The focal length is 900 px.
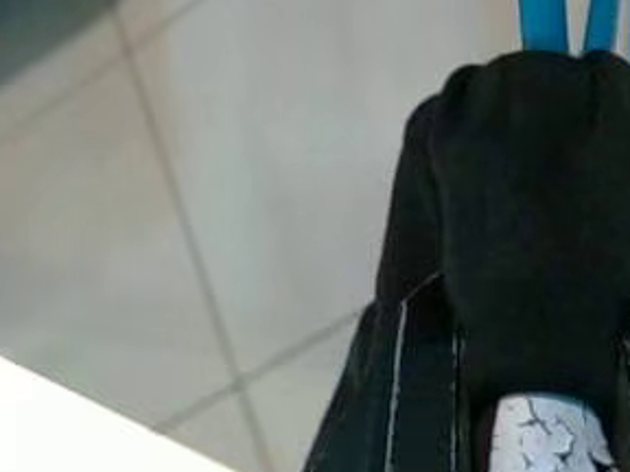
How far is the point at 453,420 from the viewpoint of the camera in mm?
75

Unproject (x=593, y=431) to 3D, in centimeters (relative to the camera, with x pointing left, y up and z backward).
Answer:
(-2.4, -1.7, -7.5)

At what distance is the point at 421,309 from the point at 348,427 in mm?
16

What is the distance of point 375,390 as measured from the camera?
0.08m

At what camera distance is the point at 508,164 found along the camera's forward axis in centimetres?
9.1

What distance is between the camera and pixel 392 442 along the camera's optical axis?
0.239 ft

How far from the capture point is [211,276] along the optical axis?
1122 millimetres

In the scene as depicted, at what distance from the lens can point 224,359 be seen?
3.557 feet

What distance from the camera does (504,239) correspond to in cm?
8.5

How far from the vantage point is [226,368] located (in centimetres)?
108.0

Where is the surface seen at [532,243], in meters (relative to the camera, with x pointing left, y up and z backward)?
(-0.021, -0.001, -0.084)

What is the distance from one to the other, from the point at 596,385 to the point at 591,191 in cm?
2.1

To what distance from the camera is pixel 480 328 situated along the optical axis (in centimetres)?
8.1

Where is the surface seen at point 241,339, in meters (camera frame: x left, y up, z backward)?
(0.085, -0.121, -1.080)
